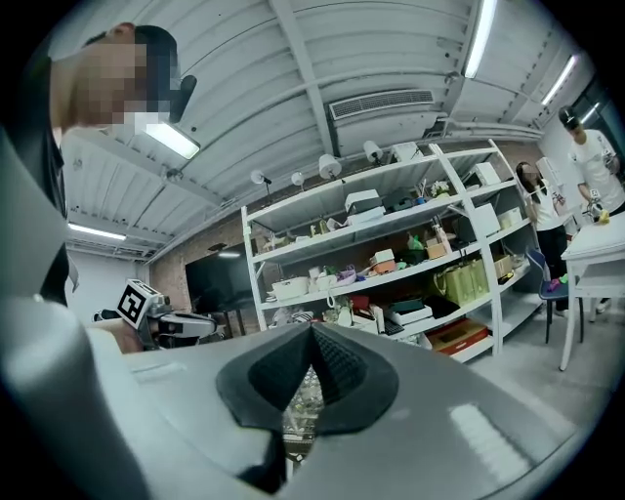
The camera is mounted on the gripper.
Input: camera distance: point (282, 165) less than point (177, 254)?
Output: Yes
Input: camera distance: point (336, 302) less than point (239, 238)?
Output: Yes
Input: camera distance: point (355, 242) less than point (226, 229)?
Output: Yes
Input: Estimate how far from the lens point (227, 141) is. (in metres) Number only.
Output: 1.34
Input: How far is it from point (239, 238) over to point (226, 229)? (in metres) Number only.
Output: 0.38
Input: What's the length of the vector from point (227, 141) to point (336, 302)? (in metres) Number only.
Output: 2.09
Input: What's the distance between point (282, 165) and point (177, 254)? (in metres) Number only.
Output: 2.87
